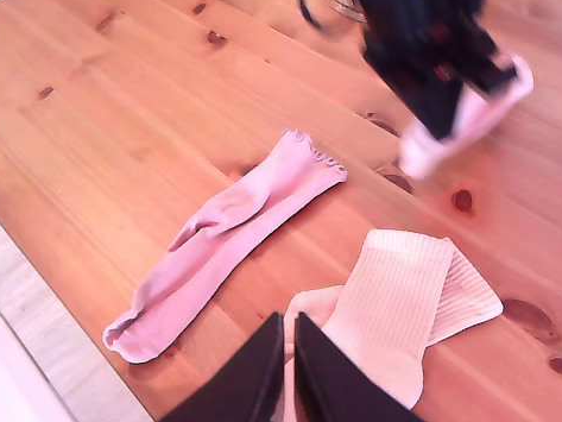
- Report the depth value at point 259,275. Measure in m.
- 0.435m.
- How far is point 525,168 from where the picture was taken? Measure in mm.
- 468mm.
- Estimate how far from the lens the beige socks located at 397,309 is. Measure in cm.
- 38.7cm.
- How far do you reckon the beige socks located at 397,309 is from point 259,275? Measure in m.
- 0.114m.
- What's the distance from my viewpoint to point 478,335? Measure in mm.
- 382mm.
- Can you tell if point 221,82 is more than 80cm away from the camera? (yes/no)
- No.
